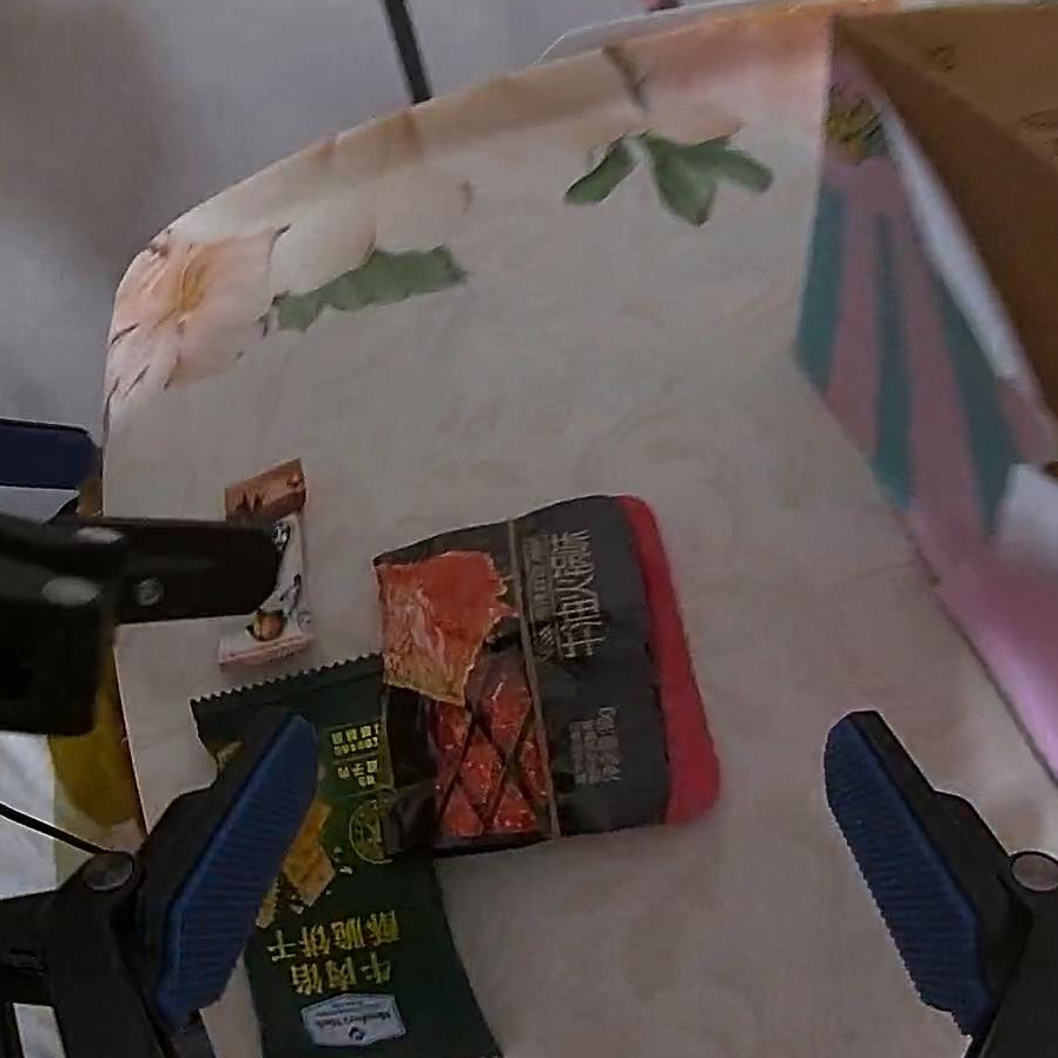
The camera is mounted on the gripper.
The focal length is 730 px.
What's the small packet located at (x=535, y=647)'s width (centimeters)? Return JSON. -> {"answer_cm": 6.4}
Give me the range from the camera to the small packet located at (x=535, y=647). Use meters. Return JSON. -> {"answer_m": 0.148}
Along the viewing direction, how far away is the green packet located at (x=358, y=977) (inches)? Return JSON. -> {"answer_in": 4.8}
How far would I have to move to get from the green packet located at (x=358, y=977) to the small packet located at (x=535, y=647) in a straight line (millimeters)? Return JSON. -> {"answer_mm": 80}
